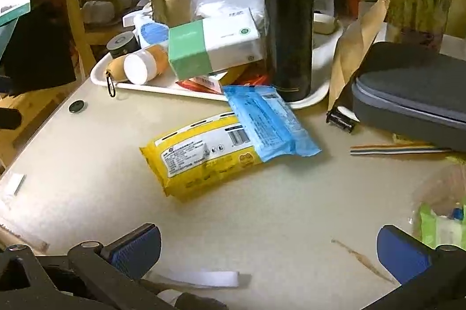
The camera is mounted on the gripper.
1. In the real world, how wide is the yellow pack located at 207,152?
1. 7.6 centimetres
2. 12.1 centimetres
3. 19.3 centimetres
1.
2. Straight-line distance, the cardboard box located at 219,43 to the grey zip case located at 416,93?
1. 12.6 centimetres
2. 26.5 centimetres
2.
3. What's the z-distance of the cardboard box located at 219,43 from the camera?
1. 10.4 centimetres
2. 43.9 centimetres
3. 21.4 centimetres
2.
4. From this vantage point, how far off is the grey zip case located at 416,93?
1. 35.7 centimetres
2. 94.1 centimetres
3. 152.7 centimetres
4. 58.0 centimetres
1.
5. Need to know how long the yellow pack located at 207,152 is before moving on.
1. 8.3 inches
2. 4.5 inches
2.
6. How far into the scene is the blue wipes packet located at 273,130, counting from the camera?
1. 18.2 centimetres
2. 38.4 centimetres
2.
